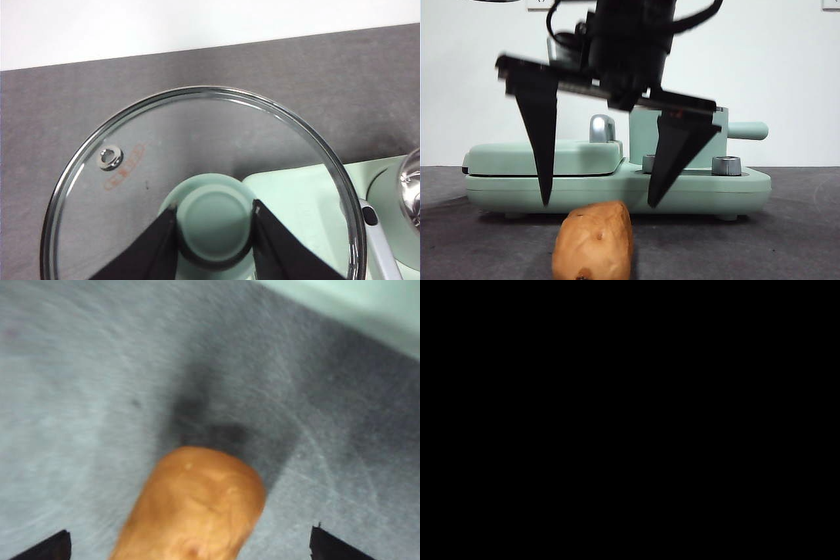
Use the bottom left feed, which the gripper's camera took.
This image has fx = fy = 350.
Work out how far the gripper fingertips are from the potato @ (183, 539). The fingertips are 0.4 centimeters from the potato @ (183, 539).
